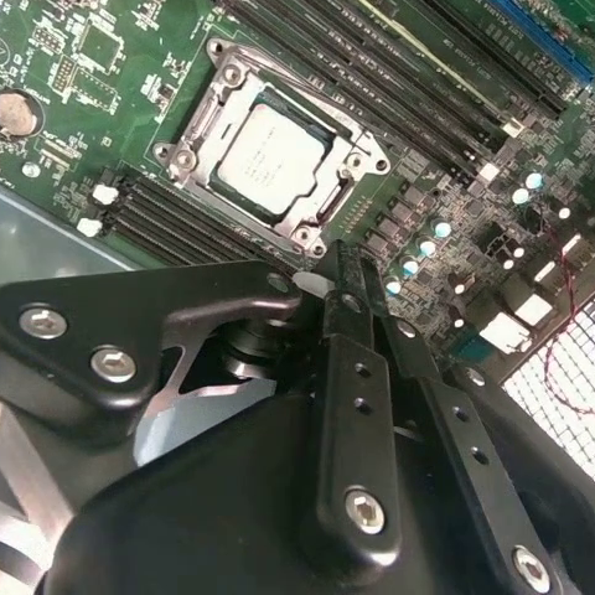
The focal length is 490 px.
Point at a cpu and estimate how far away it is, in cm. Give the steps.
Pixel: (272, 159)
Opposite edges: (236, 138), (312, 186)
Apparent span = √((312 - 236)² + (186 - 138)²) = 90 px
Actual span ≈ 4.4 cm
Distance = focal length · actual span / apparent span = 490 · 4.4 / 90 = 24.0 cm
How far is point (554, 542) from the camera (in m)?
0.087
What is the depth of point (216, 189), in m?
0.256
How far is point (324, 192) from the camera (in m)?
0.251
